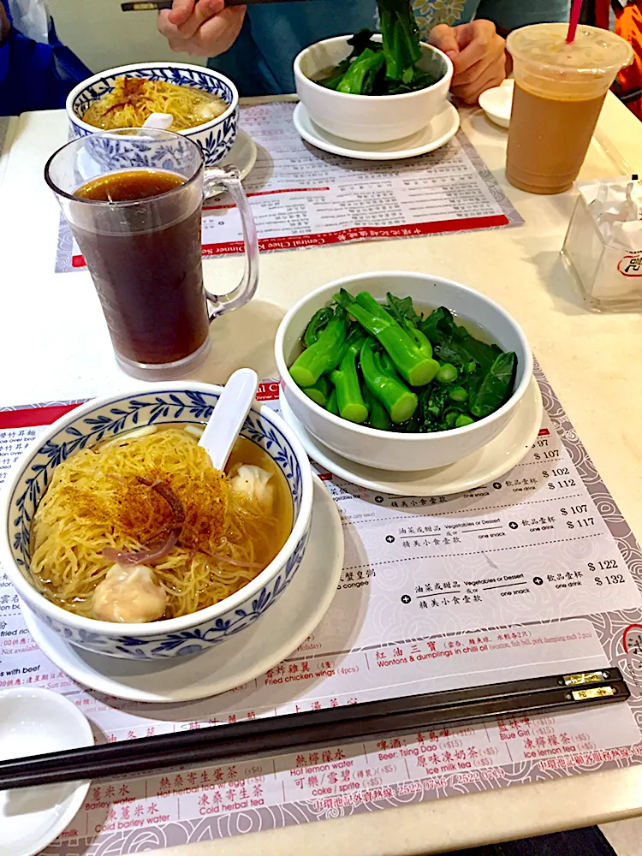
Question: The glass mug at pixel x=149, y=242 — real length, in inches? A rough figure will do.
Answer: Roughly 6 inches.

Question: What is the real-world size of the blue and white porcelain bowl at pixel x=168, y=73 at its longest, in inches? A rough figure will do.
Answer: Approximately 5 inches.

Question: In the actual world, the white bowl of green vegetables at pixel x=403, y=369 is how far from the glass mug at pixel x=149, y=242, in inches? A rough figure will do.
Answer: I get 6 inches.

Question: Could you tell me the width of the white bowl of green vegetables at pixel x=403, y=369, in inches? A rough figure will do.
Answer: About 6 inches, judging by the image.

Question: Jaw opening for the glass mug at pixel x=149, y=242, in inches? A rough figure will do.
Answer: The glass mug at pixel x=149, y=242: about 4 inches.

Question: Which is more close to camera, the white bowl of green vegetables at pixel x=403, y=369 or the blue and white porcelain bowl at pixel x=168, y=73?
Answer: The white bowl of green vegetables is the nearer one.

